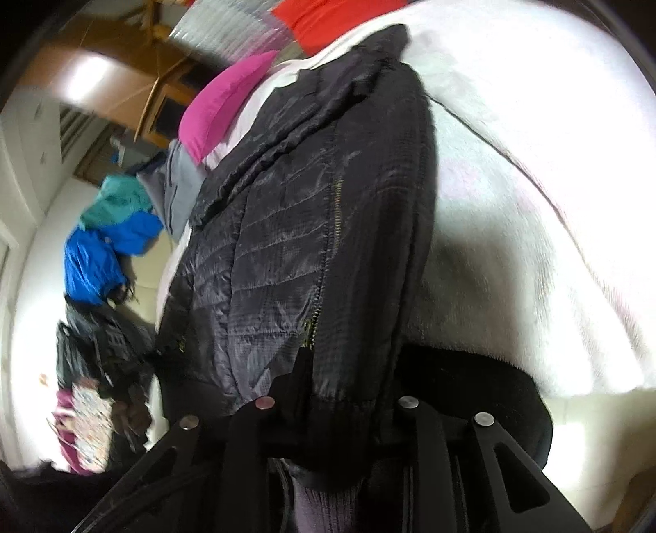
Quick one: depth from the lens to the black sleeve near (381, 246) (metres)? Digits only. 0.096
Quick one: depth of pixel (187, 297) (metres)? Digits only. 0.403
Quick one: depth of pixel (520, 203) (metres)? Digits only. 0.105
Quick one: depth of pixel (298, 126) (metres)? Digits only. 0.248
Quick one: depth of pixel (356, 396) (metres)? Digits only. 0.082
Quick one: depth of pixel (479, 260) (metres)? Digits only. 0.117
